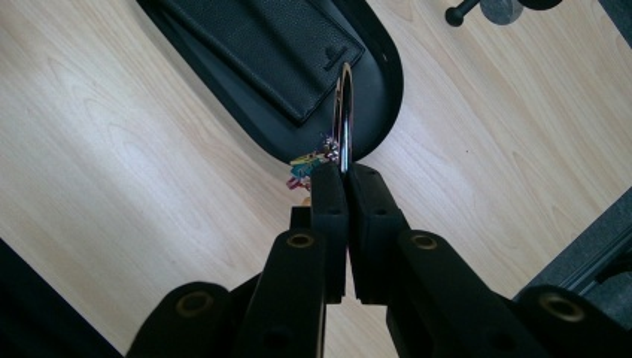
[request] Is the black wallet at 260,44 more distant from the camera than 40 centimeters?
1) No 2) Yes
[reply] 1
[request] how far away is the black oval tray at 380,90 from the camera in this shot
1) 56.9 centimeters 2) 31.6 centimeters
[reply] 2
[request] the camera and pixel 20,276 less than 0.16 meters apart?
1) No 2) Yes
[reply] 1
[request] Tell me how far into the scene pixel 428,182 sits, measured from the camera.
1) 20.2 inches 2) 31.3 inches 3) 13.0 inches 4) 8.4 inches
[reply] 3
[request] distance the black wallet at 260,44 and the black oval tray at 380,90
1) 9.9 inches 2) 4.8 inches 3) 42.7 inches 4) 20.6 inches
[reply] 2
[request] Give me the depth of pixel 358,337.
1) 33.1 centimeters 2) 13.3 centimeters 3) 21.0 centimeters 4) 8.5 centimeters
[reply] 1
